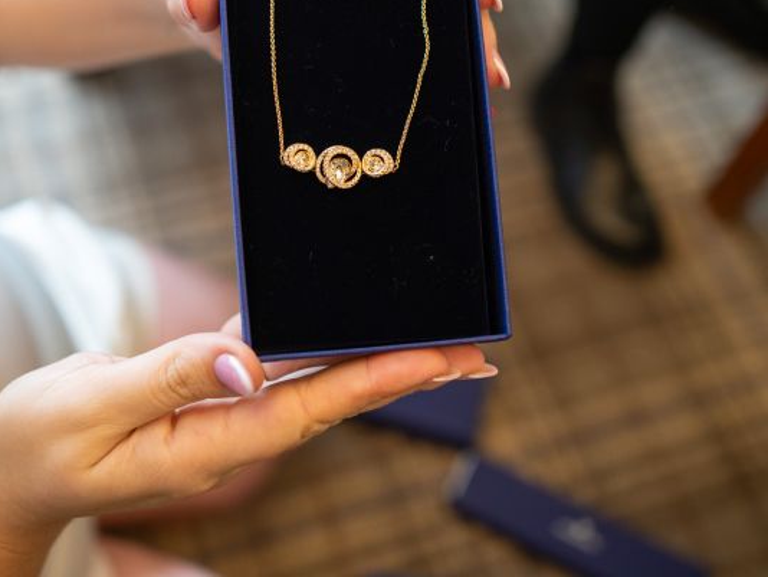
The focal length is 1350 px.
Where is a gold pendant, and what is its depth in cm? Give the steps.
Position in the image: (338, 164)
Endpoints: (282, 158), (393, 169)
Size in the image = sqrt((393 - 282)^2 + (169 - 158)^2) = 112 px
True size ≈ 3.8 cm
Depth = focal length * true size / size in the image = 1350 * 3.8 / 112 = 45.8 cm
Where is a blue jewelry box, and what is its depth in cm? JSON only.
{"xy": [358, 104], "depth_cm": 46.3}
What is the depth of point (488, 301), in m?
0.451
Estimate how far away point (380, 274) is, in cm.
45.1
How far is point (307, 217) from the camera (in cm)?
45.3
